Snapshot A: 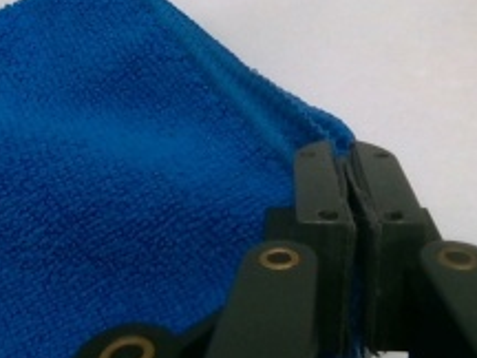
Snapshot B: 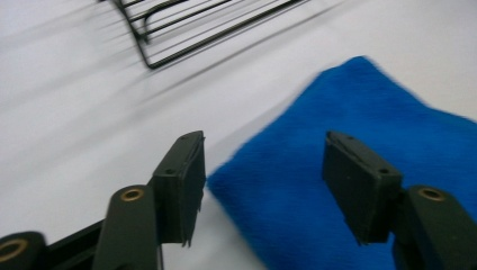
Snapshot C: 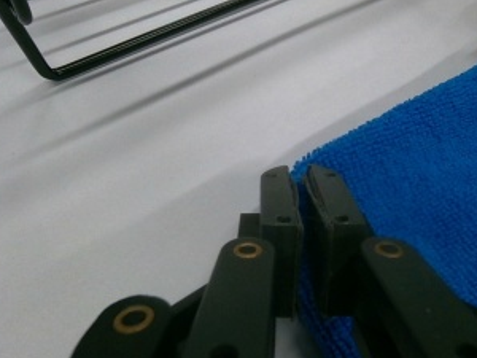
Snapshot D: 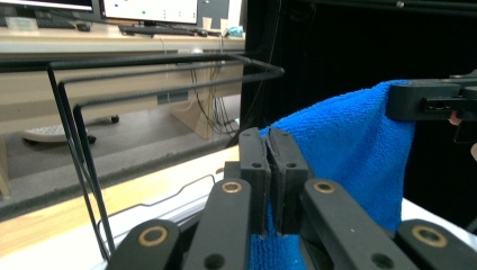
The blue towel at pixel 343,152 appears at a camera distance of 158 millimetres.
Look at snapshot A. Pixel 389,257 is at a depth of 77 millimetres.
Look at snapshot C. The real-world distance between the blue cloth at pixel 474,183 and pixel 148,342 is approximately 104 millimetres.
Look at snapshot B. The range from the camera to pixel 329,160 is 94 millimetres.
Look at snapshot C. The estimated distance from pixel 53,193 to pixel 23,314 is 35 millimetres.
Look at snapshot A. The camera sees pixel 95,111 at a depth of 164 millimetres.
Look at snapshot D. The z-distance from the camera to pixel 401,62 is 1089 millimetres.
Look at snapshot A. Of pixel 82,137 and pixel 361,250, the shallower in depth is pixel 361,250.
